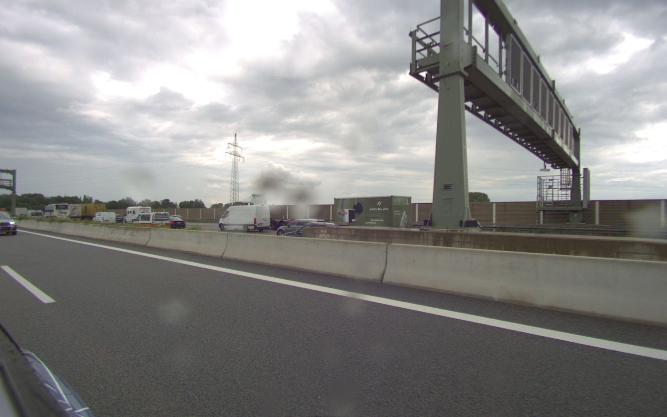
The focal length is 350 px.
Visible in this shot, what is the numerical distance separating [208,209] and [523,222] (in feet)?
209

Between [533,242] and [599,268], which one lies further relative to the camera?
[533,242]

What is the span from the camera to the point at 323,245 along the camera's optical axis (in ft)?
27.6

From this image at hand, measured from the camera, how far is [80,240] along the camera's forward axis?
19530 millimetres

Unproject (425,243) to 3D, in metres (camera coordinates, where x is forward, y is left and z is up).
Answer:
(8.28, -2.31, -0.84)

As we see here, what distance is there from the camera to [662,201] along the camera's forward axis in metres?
25.9

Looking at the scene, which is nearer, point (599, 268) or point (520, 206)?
point (599, 268)

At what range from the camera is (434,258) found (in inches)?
257

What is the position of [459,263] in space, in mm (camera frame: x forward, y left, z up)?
(6231, -2360, -983)

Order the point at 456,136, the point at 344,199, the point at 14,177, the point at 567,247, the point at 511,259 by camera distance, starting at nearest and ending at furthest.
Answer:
1. the point at 511,259
2. the point at 567,247
3. the point at 456,136
4. the point at 344,199
5. the point at 14,177

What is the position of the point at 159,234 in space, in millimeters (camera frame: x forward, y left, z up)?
(14439, 7009, -1110)

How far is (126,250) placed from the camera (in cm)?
1378

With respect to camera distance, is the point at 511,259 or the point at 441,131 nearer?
the point at 511,259

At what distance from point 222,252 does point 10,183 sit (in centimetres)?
6364

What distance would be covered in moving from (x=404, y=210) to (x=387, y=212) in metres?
0.94

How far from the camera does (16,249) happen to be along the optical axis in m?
14.6

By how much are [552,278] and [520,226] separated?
100 ft

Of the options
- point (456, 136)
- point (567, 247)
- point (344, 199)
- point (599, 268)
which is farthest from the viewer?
point (344, 199)

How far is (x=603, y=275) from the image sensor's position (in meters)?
4.88

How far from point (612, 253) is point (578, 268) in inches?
61.6

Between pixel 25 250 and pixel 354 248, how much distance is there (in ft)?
48.5

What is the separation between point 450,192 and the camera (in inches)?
334

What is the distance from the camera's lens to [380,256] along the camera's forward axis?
7.32 metres
